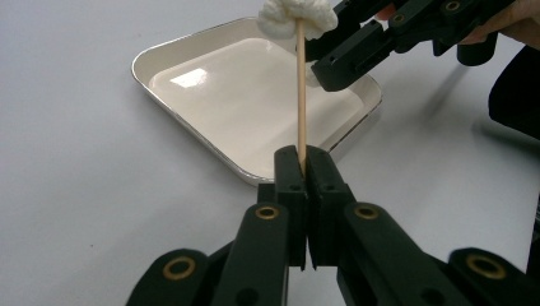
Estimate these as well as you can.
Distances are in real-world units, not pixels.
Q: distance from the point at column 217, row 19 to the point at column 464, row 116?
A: 26.0 centimeters.
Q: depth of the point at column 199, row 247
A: 13.9 centimeters.
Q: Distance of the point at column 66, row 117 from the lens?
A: 17.5 centimeters.
